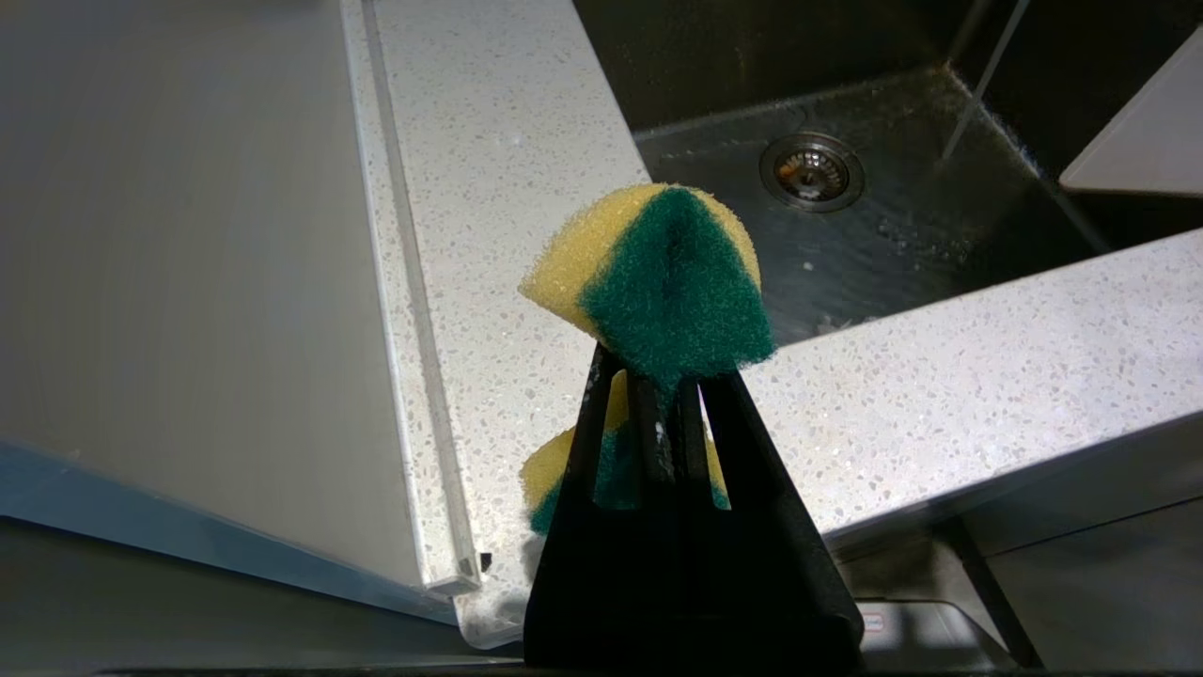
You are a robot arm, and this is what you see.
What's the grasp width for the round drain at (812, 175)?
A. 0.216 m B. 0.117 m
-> B
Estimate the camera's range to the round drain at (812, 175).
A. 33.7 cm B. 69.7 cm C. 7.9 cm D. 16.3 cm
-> B
